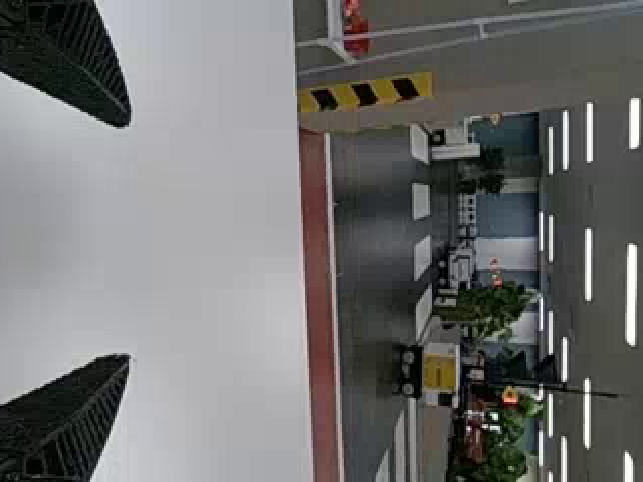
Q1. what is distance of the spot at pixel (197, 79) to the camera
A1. 13 in

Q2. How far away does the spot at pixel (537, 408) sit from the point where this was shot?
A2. 459 in

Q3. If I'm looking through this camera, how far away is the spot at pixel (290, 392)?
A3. 19 in

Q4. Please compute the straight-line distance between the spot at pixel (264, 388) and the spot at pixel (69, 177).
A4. 11 in

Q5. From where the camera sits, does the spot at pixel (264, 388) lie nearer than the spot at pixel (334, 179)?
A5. yes

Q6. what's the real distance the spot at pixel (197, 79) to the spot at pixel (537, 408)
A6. 532 in

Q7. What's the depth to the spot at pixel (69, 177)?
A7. 9 in

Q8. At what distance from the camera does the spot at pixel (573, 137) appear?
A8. 337 in

